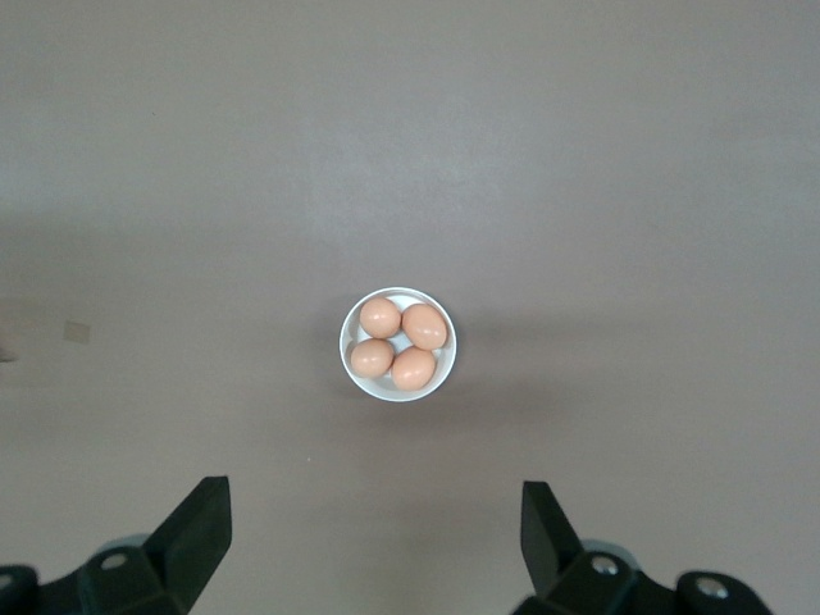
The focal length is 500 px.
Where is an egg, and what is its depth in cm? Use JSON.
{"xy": [423, 323], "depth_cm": 50.4}
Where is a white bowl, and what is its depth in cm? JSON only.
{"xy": [379, 387], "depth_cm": 52.0}
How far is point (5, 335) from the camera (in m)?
0.567
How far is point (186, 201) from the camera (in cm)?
54.1
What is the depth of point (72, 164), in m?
0.540
